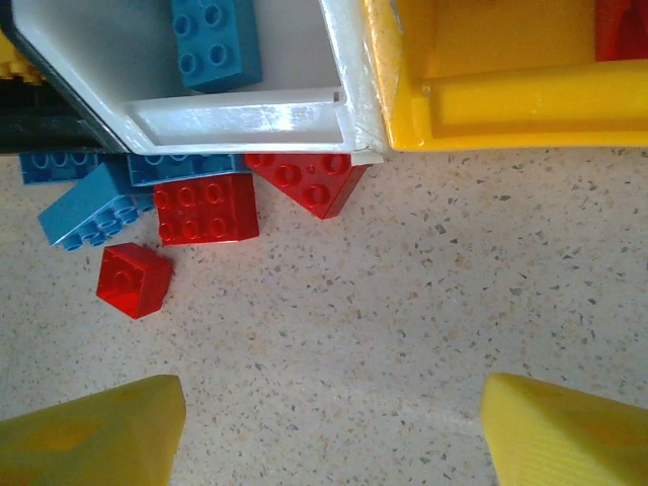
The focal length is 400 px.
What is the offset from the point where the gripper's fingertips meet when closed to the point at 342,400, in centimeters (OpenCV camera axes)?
(0.7, 4.4, 11.0)

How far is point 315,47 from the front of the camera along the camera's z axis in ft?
0.580

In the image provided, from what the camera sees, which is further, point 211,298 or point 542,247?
point 211,298

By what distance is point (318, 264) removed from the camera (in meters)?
0.196

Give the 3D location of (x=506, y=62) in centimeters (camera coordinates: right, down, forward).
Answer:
(6.9, -7.0, 15.0)

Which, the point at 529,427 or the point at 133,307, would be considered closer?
the point at 529,427

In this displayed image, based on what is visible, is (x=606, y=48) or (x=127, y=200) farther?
(x=127, y=200)

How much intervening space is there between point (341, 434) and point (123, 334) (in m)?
0.154

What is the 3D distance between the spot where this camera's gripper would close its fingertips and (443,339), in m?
0.101

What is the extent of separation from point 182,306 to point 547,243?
0.192 m

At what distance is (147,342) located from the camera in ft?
0.816

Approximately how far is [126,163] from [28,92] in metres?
0.084

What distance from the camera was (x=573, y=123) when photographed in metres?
0.117

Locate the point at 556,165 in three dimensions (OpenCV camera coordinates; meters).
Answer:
(0.089, -0.031, 0.152)

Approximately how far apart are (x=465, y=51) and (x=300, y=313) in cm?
13.9

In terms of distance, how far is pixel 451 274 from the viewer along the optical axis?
6.82 inches

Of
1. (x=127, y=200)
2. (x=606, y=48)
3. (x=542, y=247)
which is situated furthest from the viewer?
(x=127, y=200)

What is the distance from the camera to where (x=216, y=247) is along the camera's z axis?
21.7 centimetres

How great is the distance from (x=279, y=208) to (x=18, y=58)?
15.8 cm

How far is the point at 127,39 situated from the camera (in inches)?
6.47

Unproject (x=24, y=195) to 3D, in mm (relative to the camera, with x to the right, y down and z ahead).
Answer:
(-207, -35, 270)

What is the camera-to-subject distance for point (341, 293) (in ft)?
0.637

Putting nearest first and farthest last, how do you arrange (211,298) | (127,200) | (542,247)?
(542,247)
(127,200)
(211,298)

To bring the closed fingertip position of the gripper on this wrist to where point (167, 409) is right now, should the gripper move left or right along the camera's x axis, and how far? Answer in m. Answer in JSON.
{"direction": "left", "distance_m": 0.035}

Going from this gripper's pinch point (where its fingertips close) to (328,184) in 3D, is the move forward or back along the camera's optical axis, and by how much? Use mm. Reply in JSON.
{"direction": "forward", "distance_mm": 75}

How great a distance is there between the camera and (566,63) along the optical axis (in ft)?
0.469

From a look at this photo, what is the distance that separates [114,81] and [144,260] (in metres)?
0.094
